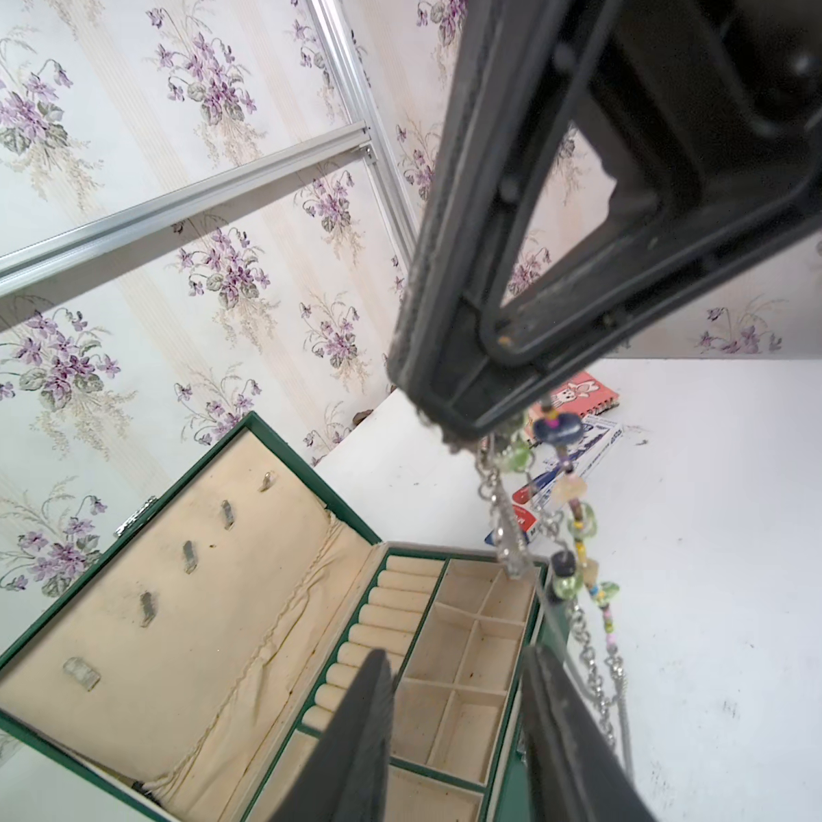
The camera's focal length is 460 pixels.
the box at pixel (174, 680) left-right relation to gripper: left
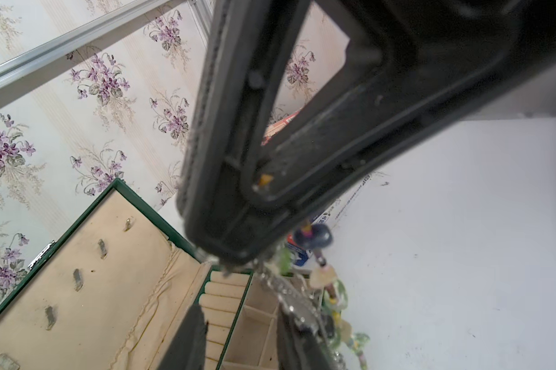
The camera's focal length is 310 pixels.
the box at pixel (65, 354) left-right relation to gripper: left
